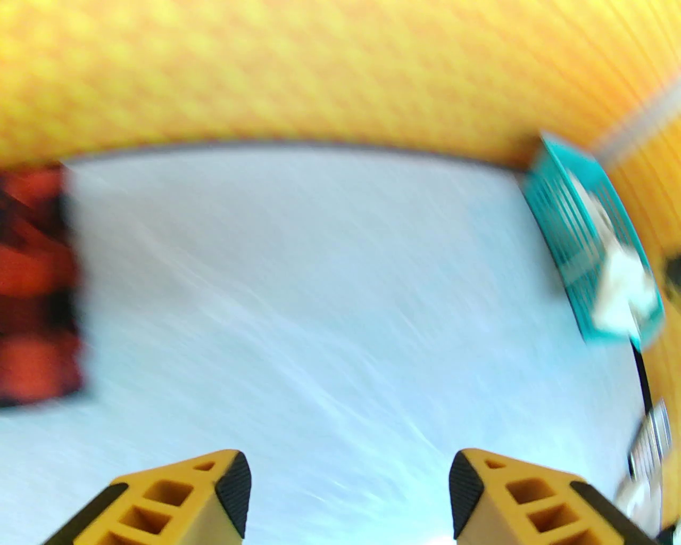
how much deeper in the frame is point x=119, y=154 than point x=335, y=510 4.7 centimetres
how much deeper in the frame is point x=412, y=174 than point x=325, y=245 9.1 centimetres
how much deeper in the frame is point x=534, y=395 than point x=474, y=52 6.4 centimetres
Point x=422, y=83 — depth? 34.7 centimetres
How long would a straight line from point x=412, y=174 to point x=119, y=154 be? 34.6 centimetres
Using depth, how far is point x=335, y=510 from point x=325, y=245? 23.9 centimetres
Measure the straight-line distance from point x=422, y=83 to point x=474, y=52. 7.4 centimetres
